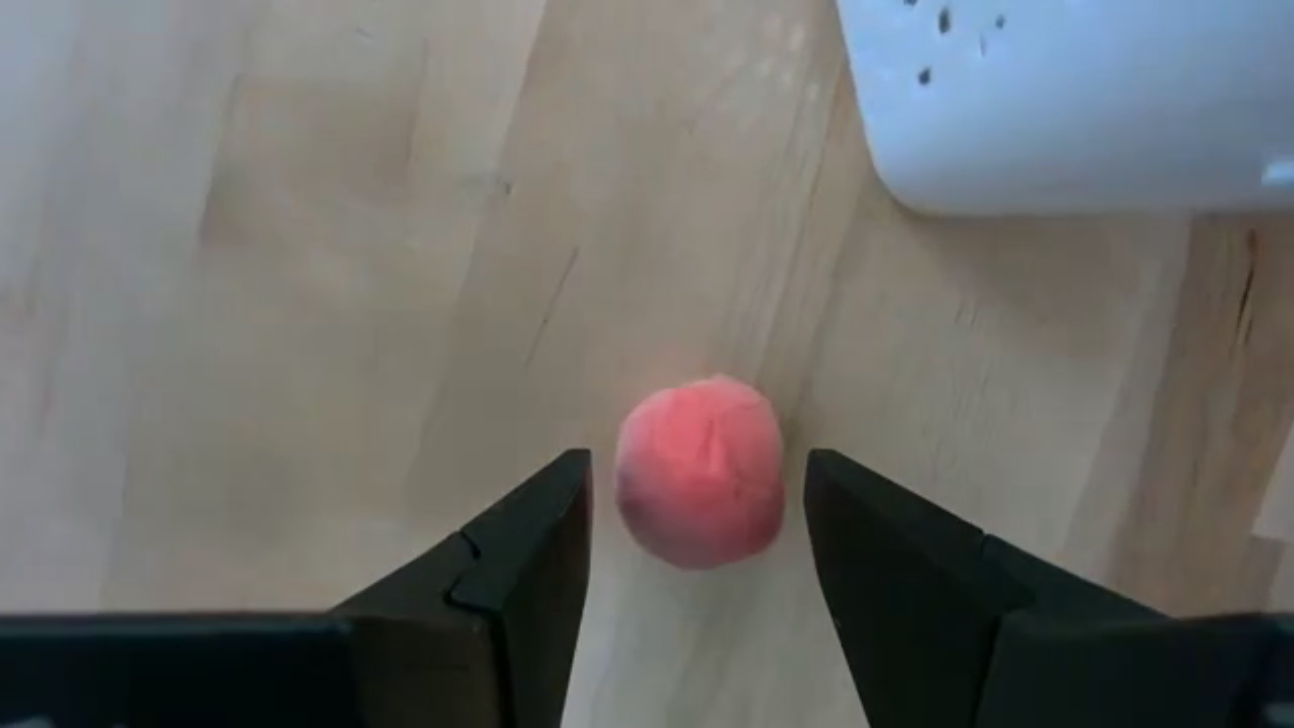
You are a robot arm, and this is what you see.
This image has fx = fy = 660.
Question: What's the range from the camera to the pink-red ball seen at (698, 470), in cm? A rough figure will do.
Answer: 11 cm

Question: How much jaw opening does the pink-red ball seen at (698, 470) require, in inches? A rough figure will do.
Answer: 1 in

